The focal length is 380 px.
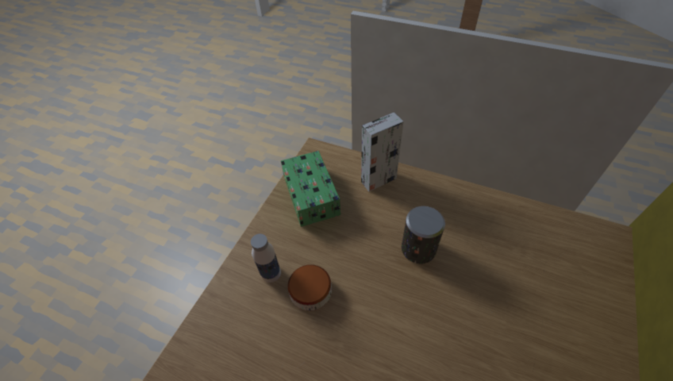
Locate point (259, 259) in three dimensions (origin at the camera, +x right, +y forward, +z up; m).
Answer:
(-0.144, 0.712, -0.130)

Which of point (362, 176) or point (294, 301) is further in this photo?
point (362, 176)

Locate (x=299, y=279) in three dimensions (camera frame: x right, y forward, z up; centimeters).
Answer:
(-7.2, 74.6, -17.3)

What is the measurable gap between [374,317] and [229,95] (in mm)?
2103

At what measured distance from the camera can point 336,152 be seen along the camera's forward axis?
101.0 cm

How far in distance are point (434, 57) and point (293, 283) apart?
759 millimetres

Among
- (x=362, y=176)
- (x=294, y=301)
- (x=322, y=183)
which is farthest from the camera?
(x=362, y=176)

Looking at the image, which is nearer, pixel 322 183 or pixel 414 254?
pixel 414 254

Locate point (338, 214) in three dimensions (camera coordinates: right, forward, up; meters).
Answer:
(0.005, 0.876, -0.056)

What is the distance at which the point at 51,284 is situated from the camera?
1.678 metres

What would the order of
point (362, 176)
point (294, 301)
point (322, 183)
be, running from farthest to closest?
1. point (362, 176)
2. point (322, 183)
3. point (294, 301)

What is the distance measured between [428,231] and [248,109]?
6.300 feet

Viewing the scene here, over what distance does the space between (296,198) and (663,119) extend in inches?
95.30

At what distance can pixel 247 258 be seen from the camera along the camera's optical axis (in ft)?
2.690

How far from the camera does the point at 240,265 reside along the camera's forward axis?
810 millimetres

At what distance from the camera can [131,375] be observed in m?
1.427

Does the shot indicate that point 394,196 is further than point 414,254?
Yes

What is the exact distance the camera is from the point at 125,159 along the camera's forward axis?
2.154 metres

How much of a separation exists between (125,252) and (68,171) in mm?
728

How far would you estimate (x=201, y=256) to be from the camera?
1.736m

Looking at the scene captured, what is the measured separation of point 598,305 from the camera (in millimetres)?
726

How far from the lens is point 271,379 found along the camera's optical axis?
667 millimetres

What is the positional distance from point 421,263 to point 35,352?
5.269ft
